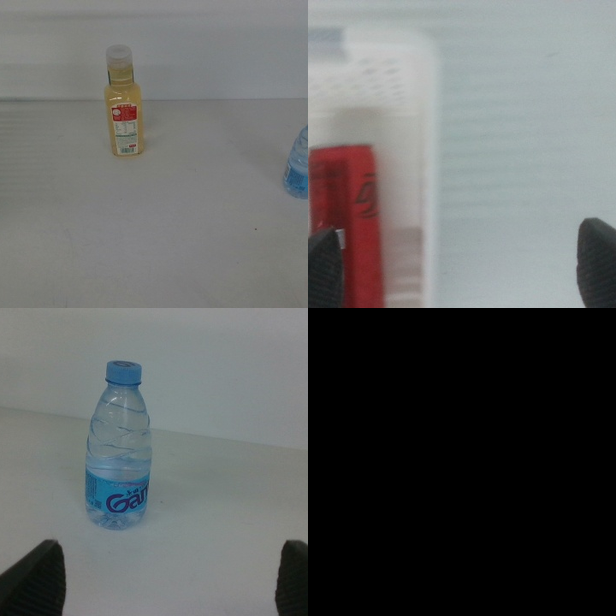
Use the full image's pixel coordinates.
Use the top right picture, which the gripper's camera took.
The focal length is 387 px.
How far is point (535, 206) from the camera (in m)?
0.363
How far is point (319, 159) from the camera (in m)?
0.289
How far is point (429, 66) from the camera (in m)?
0.237
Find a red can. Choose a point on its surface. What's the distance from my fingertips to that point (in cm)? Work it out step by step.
Where the fingertips would meet: at (463, 254), depth: about 11.9 cm
Red can: at (344, 217), depth: about 28.2 cm
Ahead = object depth - fingertip depth = 28.2 - 11.9 = 16.3 cm
Right of the fingertips: about -8.2 cm
Down from the fingertips: about 1.5 cm
Straight-line distance = sqrt(ahead^2 + right^2 + down^2) = sqrt(16.3^2 + (-8.2)^2 + 1.5^2) = 18.3 cm
